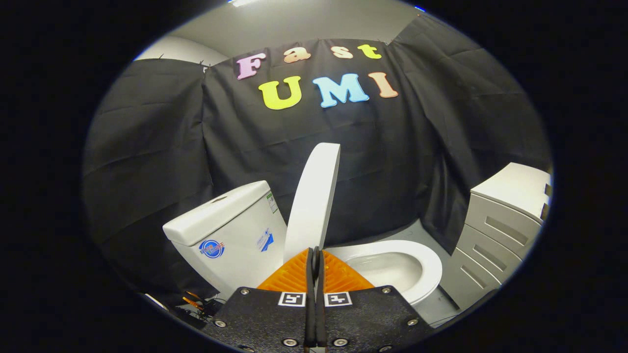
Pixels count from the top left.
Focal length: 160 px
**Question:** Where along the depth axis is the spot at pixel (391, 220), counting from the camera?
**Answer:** 113.0 cm.

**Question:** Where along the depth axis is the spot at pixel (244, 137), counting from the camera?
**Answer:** 93.5 cm.

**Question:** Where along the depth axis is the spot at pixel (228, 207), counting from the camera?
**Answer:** 30.0 cm.

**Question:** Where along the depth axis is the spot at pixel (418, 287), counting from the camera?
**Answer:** 25.8 cm.

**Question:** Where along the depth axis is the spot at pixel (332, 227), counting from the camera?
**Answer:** 107.7 cm.

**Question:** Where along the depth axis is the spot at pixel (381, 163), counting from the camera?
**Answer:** 103.1 cm.

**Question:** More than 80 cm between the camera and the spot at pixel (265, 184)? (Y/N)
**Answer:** N.

